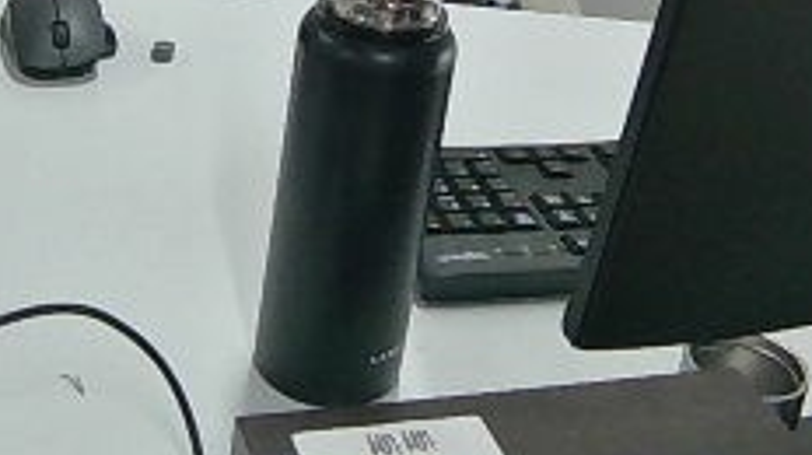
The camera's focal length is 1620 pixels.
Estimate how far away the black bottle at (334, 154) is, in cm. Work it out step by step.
True size ≈ 6.4 cm
Edges: (283, 146), (428, 170)
Size in pixels = √((428 − 283)² + (170 − 146)²) = 147 px
Depth = focal length × true size / size in pixels = 1620 × 6.4 / 147 = 70.5 cm
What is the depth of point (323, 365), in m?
0.737
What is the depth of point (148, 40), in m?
1.081
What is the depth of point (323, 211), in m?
0.710
